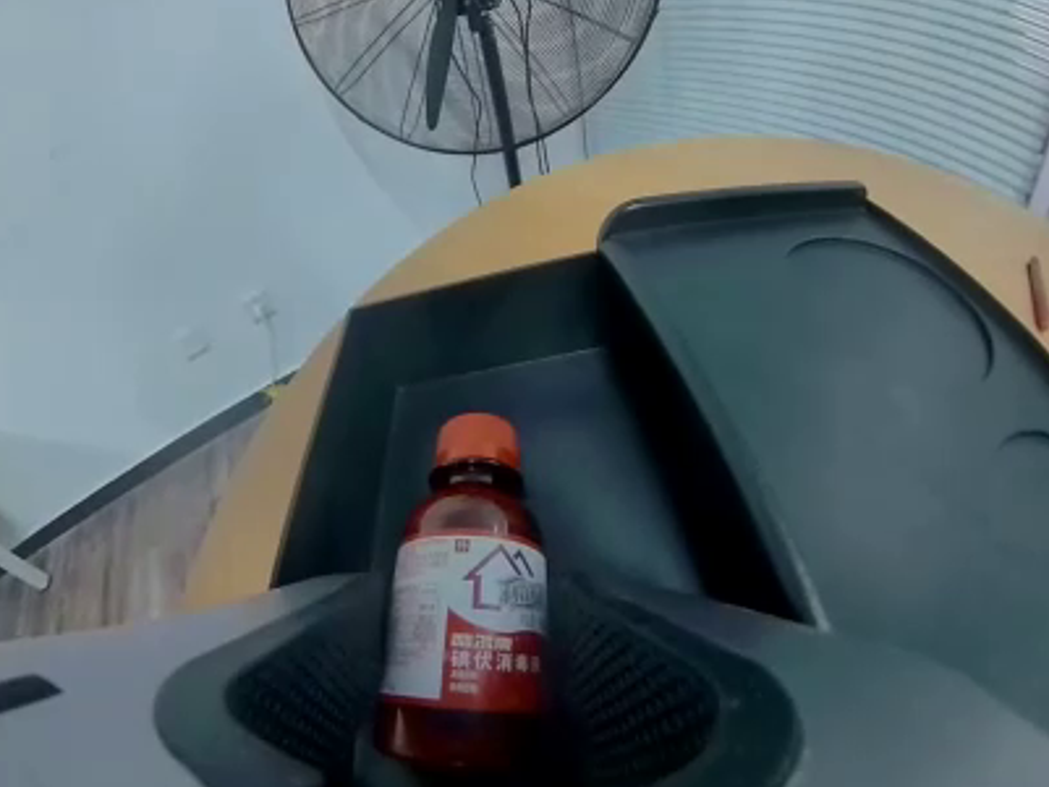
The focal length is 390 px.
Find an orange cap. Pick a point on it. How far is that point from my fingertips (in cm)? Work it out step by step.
Where the fingertips would meet: at (450, 570), depth ≈ 10.7 cm
Orange cap: at (472, 432), depth ≈ 10.7 cm
Ahead = object depth - fingertip depth = 10.7 - 10.7 = 0.0 cm
Right of the fingertips ≈ 0.6 cm
Down from the fingertips ≈ -4.0 cm
Straight-line distance = √(ahead² + right² + down²) = √(0.0² + 0.6² + (-4.0)²) = 4.0 cm
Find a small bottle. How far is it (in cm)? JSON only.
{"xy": [464, 628], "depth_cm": 8.0}
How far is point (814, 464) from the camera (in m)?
0.081
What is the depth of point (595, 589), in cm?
7.9
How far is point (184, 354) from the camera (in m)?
1.041
